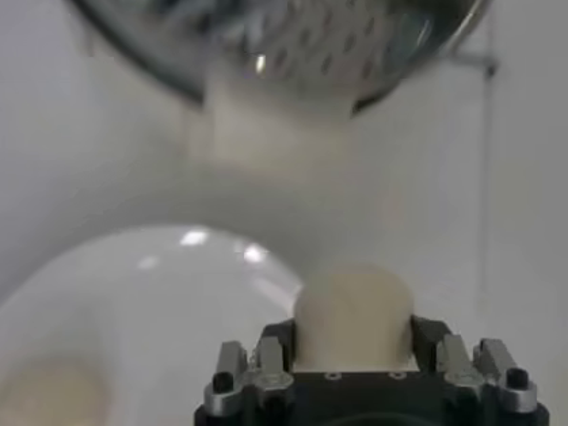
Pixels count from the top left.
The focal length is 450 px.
Which is more close to camera, point [83, 352] or point [412, 339]?
=> point [412, 339]
How do point [56, 343] and point [309, 223] compare, which is closer to the camera?
=> point [56, 343]
From where this photo was taken, how far away is point [507, 107]? No need to be exact.
=> 21 inches
Distance of point [16, 23] from the lens? No need to be exact.
=> 16 inches
What depth would a depth sensor at the camera report for point [179, 153]? No need to be exact.
=> 17 inches
how far is point [83, 352] from point [309, 223] in real life
No need to be exact.
=> 9 inches
Point [507, 107] and point [56, 343]: distance? No need to be exact.
=> 22 inches
